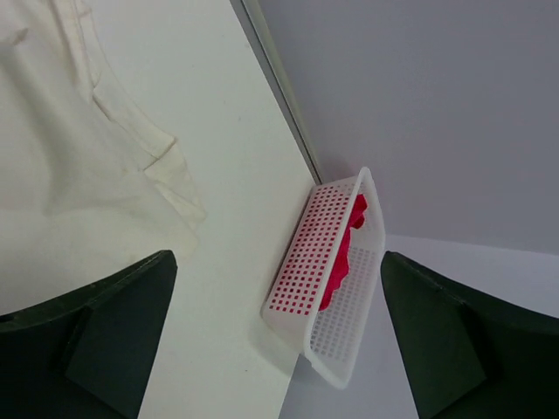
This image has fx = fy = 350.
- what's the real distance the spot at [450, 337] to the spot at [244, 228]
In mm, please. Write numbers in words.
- Four hundred fourteen millimetres.
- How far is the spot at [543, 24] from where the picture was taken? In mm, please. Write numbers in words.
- Three hundred fifty-seven millimetres.
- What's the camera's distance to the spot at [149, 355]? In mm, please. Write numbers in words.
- One hundred nineteen millimetres.
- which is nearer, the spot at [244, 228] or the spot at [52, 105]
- The spot at [52, 105].
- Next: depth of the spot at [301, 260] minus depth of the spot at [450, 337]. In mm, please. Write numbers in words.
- Four hundred seventy-three millimetres.
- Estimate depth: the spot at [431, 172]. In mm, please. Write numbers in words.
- Six hundred three millimetres.
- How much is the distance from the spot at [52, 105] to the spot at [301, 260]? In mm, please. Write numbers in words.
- Four hundred nine millimetres.
